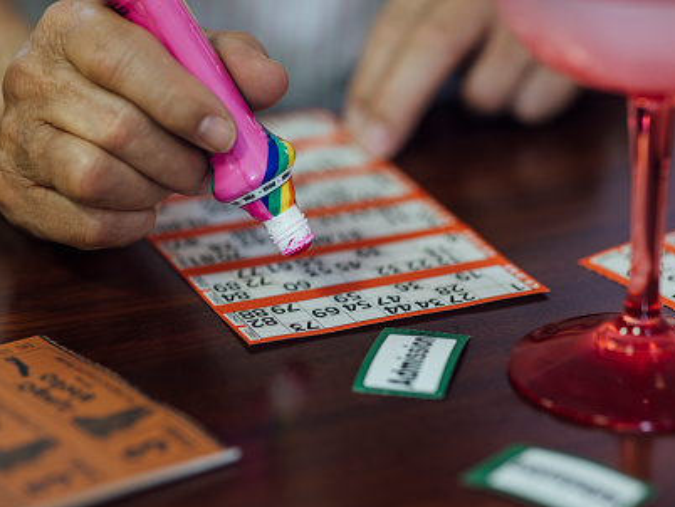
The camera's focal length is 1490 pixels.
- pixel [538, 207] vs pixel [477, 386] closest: Pixel [477, 386]
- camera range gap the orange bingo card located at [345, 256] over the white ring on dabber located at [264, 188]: 0.08 m
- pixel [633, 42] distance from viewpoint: 0.43 m
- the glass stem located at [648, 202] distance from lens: 0.48 m
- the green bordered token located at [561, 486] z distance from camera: 0.44 m
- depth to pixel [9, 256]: 0.60 m
